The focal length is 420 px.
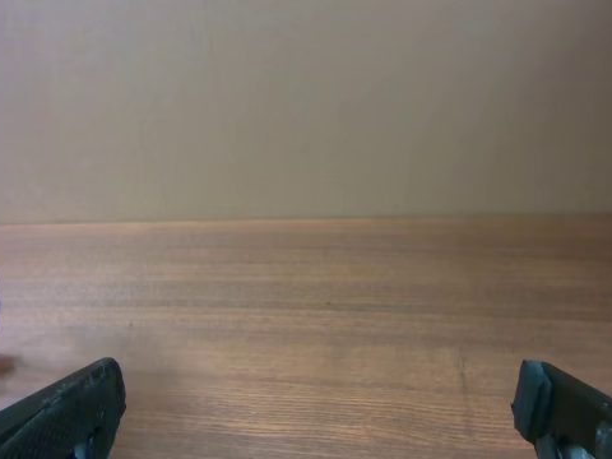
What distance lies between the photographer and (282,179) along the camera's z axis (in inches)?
24.64

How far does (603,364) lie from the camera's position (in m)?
0.325

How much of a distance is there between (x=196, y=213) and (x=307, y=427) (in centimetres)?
44.6

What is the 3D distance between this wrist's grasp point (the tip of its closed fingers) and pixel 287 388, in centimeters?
26.0

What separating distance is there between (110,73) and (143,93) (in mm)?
52

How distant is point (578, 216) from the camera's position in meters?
0.572

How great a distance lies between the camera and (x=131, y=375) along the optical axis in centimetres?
36.7

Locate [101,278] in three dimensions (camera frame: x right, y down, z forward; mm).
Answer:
(-256, 62, 529)

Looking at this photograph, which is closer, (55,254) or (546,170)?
(546,170)

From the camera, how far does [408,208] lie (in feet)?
2.027

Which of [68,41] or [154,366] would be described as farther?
[68,41]

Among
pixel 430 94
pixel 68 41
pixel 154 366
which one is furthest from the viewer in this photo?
pixel 68 41

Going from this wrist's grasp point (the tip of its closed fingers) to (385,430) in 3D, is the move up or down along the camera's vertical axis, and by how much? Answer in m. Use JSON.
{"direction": "down", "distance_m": 0.109}

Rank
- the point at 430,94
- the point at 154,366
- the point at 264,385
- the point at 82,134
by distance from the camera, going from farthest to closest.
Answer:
the point at 82,134
the point at 430,94
the point at 154,366
the point at 264,385

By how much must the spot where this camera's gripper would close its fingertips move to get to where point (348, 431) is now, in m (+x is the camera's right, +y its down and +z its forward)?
(0.026, 0.110, 0.200)

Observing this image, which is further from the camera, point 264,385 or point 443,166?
point 443,166

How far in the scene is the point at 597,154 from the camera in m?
0.542

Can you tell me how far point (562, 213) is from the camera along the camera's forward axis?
584 millimetres

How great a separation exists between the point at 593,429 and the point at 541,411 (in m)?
0.017

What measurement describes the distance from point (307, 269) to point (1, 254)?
0.464 metres

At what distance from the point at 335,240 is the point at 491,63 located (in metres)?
0.304

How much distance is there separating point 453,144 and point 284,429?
433mm

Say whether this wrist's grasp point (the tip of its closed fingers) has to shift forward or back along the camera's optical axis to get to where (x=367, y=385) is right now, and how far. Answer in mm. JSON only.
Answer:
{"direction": "forward", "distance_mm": 236}

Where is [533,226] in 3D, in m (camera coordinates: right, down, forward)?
(0.315, -0.004, 0.555)

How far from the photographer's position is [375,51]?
0.527 m

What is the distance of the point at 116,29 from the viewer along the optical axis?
1.848 feet

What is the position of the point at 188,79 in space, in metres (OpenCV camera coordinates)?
(-0.163, -0.208, 0.580)
